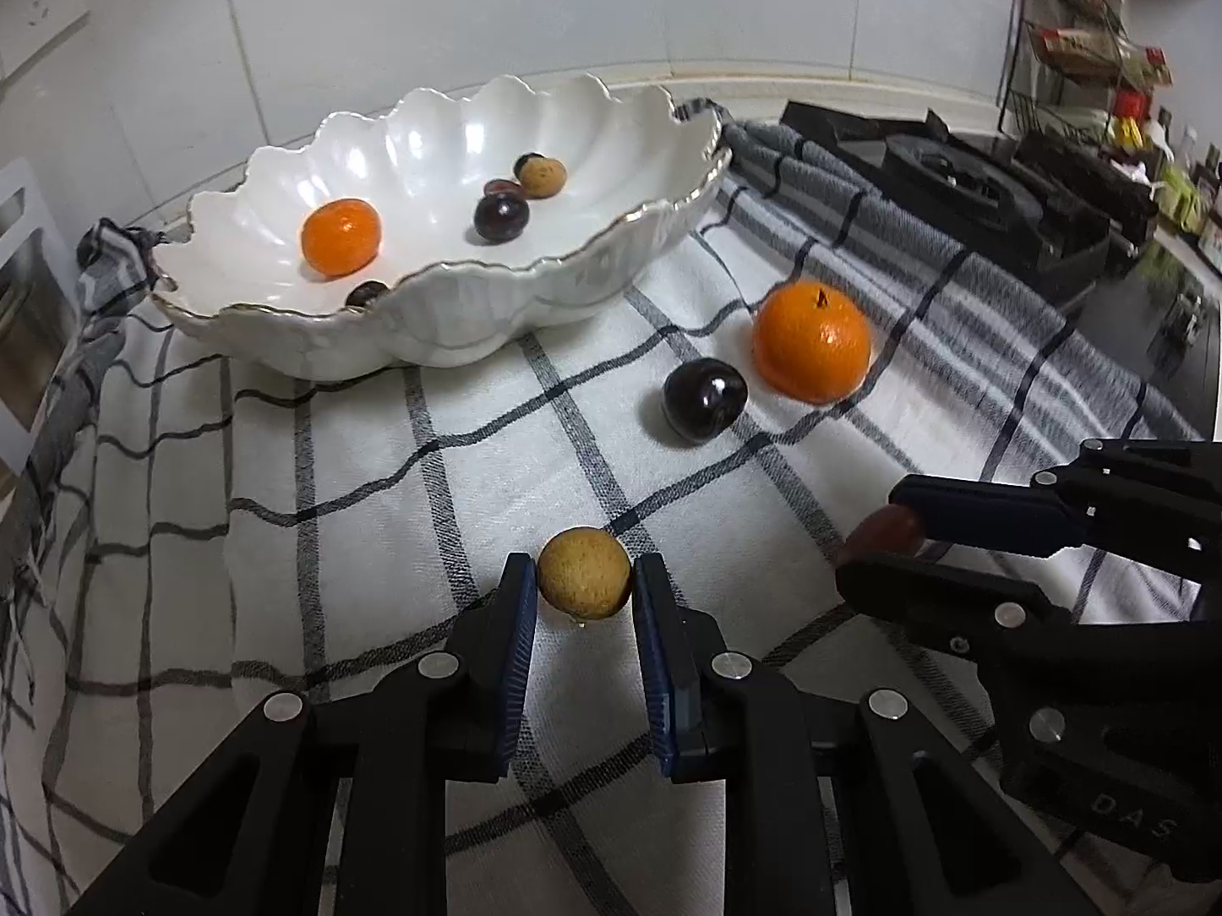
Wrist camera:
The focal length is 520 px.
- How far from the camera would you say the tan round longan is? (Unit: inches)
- ~4.4 inches
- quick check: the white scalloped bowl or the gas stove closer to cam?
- the white scalloped bowl
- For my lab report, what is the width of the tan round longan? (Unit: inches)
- ~0.8 inches
